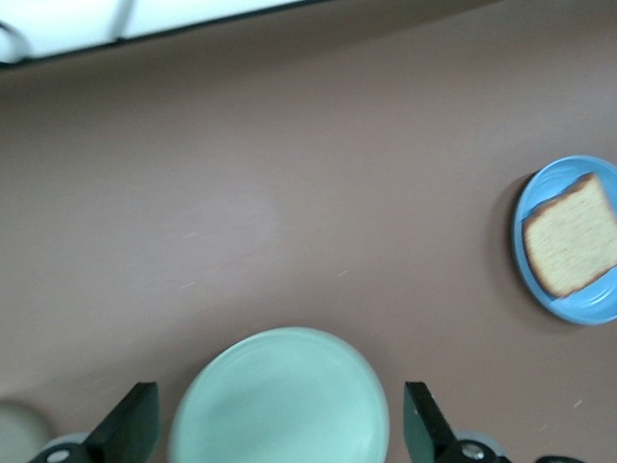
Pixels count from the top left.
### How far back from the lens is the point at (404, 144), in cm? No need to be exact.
47 centimeters

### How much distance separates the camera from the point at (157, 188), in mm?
403 millimeters

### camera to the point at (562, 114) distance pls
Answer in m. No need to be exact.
0.53 meters

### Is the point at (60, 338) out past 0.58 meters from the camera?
no

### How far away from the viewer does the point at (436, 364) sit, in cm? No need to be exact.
45 centimeters

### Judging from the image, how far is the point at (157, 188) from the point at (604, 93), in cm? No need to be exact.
58 centimeters

